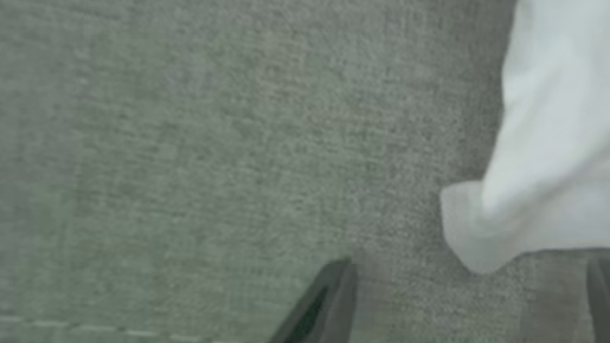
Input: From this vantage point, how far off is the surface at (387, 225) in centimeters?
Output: Seen from the camera, the surface at (387, 225) lies at a depth of 10.5 centimeters.
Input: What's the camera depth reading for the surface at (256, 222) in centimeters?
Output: The range from the camera to the surface at (256, 222) is 10.5 centimeters.
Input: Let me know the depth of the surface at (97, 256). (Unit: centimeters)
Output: In camera coordinates, the surface at (97, 256) has a depth of 10.6 centimeters.
